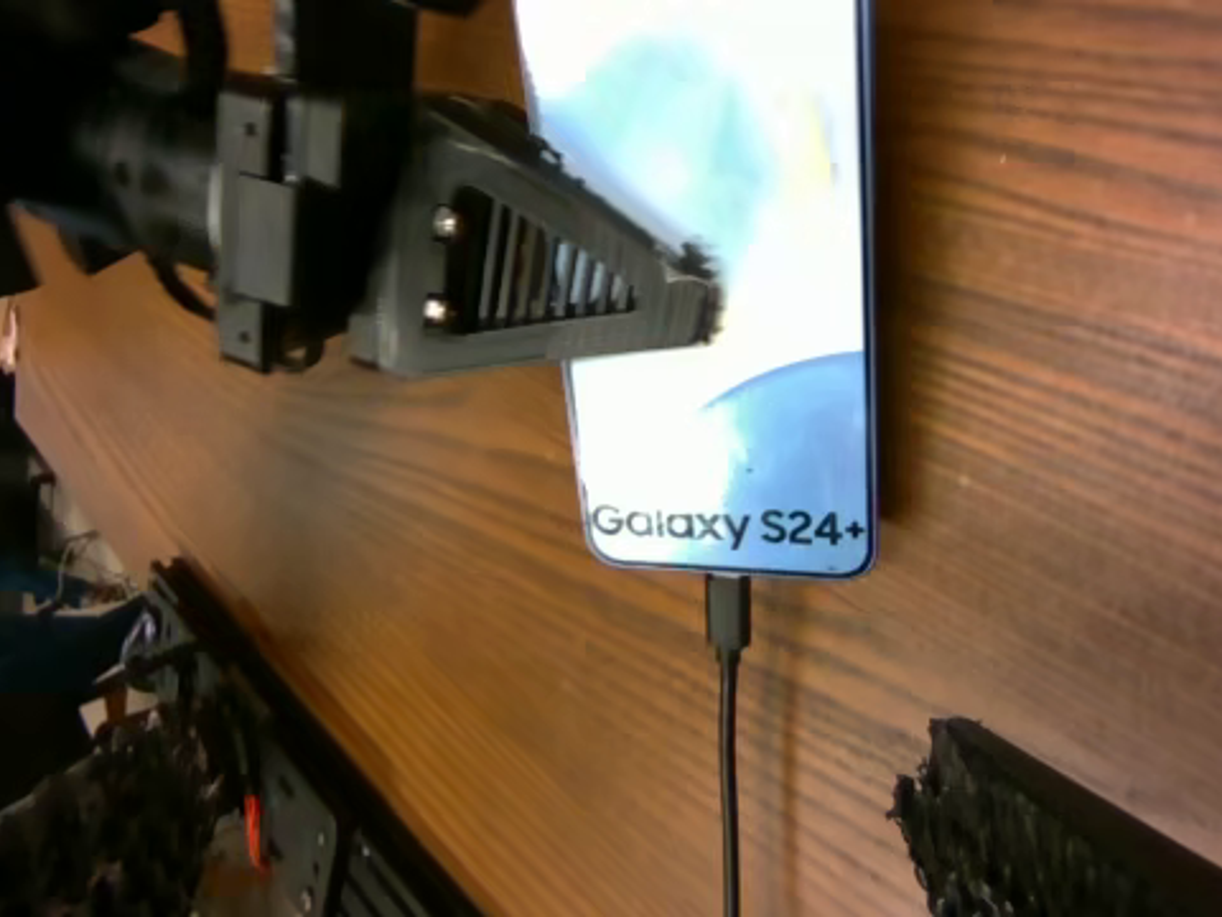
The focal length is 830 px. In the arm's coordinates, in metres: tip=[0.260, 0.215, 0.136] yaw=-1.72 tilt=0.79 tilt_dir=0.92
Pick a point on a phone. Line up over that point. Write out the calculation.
Phone: pixel (701, 98)
Going straight down, the gripper lands at: (972, 562)
Offset right in the picture ≈ -0.047 m
Offset up in the picture ≈ 0.108 m
Picture right, in the arm's axes = (cos(yaw), sin(yaw)) = (cos(-1.72), sin(-1.72)) = (-0.149, -0.989)
Picture up, in the arm's axes = (-sin(yaw), cos(yaw)) = (0.989, -0.149)
Move = offset right * picture right + offset up * picture up = -0.047 * (-0.149, -0.989) + 0.108 * (0.989, -0.149) = (0.114, 0.030) m
Goal = tip + move = (0.260, 0.215) + (0.114, 0.030) = (0.374, 0.245) m
Length of the move = sqrt(0.114^2 + 0.030^2) = 0.118 m
Lined up before the move (within 0.02 m)? 0.118 >= 0.02, so no
